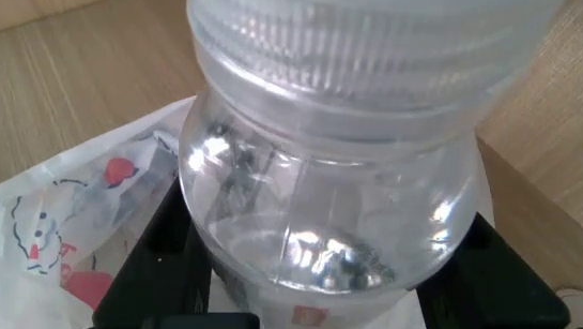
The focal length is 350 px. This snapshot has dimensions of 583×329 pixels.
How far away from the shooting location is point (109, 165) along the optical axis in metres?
0.278

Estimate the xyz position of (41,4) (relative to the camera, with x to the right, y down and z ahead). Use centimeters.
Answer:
(-30.2, -19.3, 40.2)

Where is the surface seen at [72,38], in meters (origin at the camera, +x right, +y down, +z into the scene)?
(-0.263, -0.152, 0.403)

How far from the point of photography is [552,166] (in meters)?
0.336

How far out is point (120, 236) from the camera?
28.5 cm

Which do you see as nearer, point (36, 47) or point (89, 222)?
point (89, 222)

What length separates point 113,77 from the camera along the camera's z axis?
373 millimetres

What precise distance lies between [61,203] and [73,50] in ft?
0.746

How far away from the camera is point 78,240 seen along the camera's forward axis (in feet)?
0.850

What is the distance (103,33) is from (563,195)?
52.1 centimetres

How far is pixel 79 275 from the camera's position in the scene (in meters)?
0.266

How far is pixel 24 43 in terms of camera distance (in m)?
0.396

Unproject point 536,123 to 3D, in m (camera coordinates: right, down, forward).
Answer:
(0.221, -0.037, 0.326)

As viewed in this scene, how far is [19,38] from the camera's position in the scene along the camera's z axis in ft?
1.312

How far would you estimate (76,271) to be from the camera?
0.267 meters

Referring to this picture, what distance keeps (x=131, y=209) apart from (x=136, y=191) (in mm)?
16

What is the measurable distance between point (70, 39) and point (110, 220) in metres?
0.261

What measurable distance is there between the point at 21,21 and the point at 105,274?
345 mm

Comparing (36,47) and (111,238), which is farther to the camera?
(36,47)
